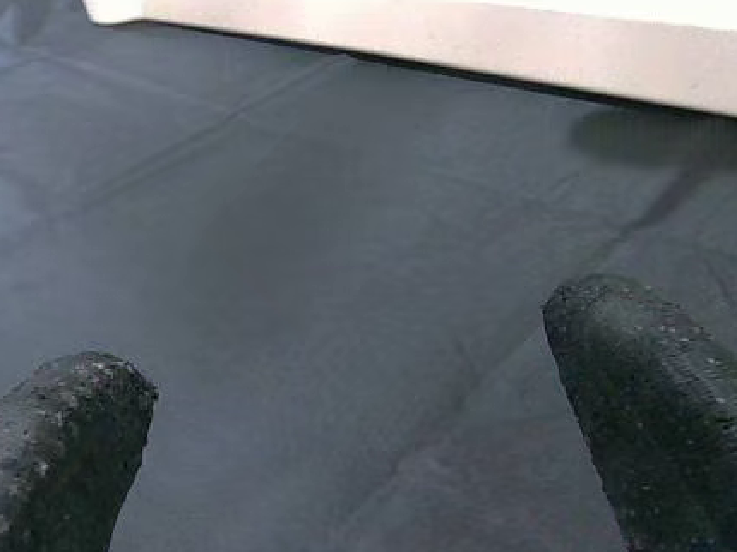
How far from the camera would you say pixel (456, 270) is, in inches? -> It's roughly 9.0 in from the lens.
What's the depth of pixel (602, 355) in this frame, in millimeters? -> That's 90 mm.
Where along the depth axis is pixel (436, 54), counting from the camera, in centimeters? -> 36.4 cm or so.
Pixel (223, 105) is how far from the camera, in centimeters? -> Somewhere near 35.0 cm.
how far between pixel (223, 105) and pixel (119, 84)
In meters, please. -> Approximately 0.085 m.
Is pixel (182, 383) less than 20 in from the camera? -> yes
